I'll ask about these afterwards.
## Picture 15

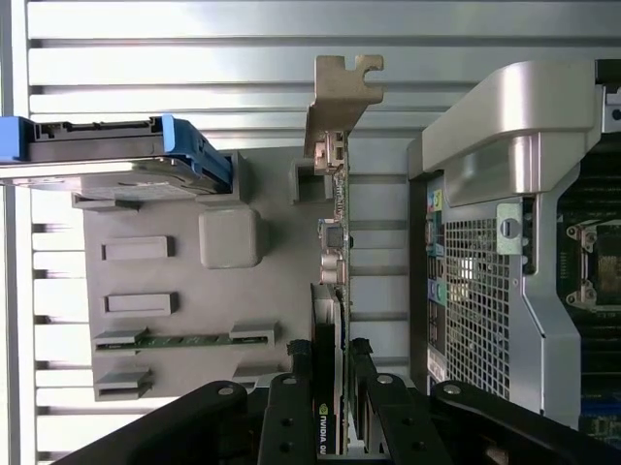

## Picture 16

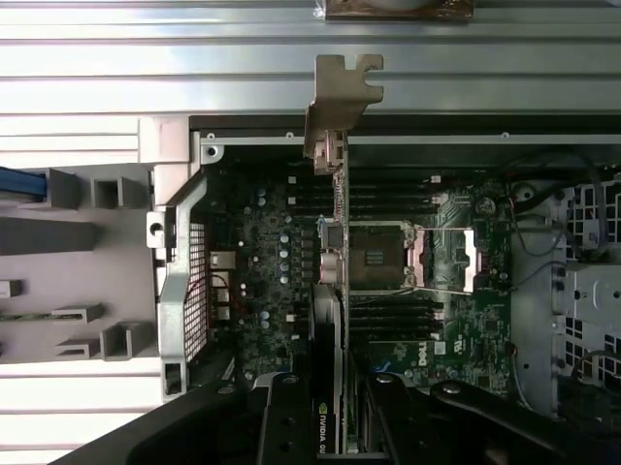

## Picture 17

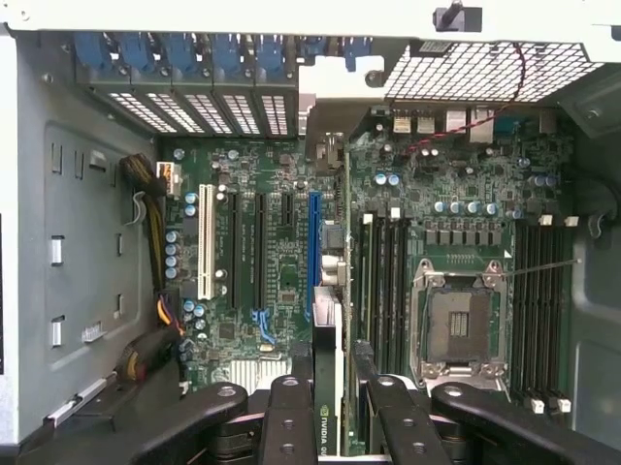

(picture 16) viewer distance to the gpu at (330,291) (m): 0.158
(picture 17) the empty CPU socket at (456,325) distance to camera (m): 0.300
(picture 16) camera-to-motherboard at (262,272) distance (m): 0.390
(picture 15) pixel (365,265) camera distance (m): 0.330
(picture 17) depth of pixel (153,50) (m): 0.179
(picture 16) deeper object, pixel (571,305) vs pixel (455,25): pixel (455,25)
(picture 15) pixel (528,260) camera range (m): 0.179
